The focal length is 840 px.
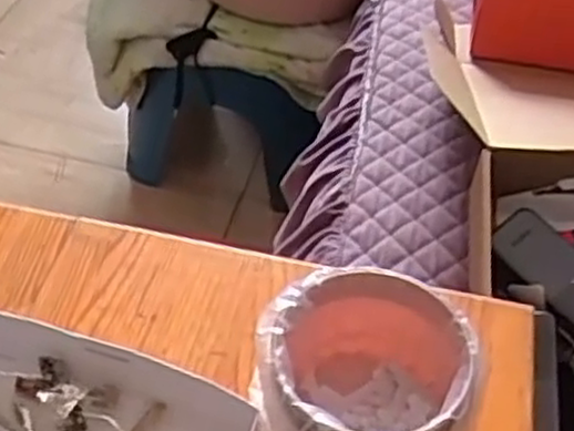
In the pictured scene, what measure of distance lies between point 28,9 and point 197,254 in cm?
130.8

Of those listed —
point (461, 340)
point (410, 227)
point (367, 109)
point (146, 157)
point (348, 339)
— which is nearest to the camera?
point (461, 340)

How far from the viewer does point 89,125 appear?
1.493 m

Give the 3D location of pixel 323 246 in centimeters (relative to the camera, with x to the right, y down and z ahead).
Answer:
(3.4, 2.9, 78.4)

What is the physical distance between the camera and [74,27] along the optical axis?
5.659 feet

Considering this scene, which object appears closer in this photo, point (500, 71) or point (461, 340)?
point (461, 340)

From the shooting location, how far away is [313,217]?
0.807 m

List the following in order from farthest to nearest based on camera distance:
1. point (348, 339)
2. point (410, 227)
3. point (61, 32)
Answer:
point (61, 32) → point (410, 227) → point (348, 339)

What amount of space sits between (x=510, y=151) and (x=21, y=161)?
0.972m

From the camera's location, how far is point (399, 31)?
1.022 meters

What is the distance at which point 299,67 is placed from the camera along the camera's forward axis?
119.7 centimetres

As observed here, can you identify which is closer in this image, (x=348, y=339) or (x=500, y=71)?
(x=348, y=339)

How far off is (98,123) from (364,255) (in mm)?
861

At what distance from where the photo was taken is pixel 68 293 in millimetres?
586

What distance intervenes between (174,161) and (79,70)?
1.219 ft

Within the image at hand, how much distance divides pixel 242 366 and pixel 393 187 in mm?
316

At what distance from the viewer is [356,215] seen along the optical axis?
800mm

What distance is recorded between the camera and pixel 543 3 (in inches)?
35.11

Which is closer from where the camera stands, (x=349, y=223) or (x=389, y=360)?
(x=389, y=360)

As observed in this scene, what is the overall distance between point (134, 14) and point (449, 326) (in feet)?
2.767

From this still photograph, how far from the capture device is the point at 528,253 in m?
0.688

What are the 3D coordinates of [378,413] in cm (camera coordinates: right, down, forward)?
(5.7, 12.4, 52.5)

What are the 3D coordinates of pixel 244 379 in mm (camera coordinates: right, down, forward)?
(-28, 107, 551)
